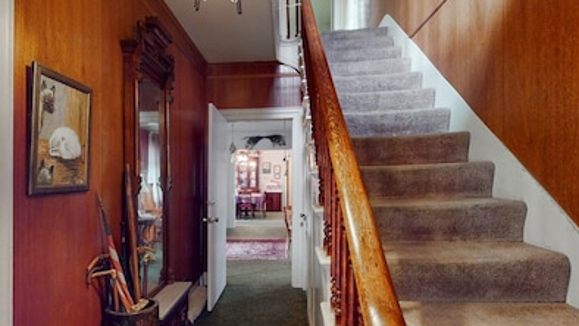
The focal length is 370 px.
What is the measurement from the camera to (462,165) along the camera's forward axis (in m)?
2.15

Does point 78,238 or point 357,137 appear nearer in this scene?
point 78,238

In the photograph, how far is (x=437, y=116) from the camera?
2.63m

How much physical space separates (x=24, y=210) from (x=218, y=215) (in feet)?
8.77

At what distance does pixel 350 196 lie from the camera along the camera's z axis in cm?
105

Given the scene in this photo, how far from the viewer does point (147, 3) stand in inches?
99.5

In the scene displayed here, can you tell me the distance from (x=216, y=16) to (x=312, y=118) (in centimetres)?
150

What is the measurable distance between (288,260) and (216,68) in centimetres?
334

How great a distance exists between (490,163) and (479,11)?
914mm

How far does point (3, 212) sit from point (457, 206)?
74.7 inches

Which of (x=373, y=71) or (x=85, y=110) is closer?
(x=85, y=110)

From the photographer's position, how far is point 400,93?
2910 millimetres

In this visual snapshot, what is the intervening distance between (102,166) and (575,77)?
7.19ft

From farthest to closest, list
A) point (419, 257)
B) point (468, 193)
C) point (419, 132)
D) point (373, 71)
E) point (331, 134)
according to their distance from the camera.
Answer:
point (373, 71), point (419, 132), point (468, 193), point (419, 257), point (331, 134)

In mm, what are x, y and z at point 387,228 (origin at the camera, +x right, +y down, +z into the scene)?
(458, 319, 1816)

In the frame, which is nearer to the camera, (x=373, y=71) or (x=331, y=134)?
(x=331, y=134)

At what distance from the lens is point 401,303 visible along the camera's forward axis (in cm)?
148

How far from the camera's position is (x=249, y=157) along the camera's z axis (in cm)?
1493

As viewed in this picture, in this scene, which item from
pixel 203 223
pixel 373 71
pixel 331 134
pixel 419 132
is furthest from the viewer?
pixel 203 223

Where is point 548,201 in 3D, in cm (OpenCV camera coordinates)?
(111, 17, 171)

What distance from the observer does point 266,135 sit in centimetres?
1128

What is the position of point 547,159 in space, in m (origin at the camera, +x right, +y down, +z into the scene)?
(1.12, -0.01, 1.74)

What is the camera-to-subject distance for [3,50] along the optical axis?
3.89ft
